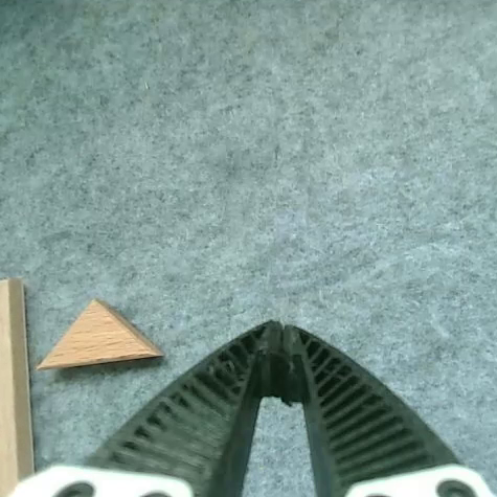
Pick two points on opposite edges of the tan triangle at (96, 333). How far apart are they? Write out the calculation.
Real size ≈ 2.4 cm
Opposite edges: (92, 301), (100, 363)
Size in pixels = √((100 - 92)² + (363 - 301)²) = 63 px
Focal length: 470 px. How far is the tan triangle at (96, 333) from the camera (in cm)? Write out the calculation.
Distance from the camera = focal length · real size / size in pixels = 470 · 2.4 / 63 = 17.9 cm
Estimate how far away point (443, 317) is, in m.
0.17
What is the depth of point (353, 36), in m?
0.21
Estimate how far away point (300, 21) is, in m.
0.21
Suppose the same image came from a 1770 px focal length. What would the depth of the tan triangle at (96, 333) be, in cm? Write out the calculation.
Distance from the camera = focal length · real size / size in pixels = 1770 · 2.4 / 63 = 67.4 cm
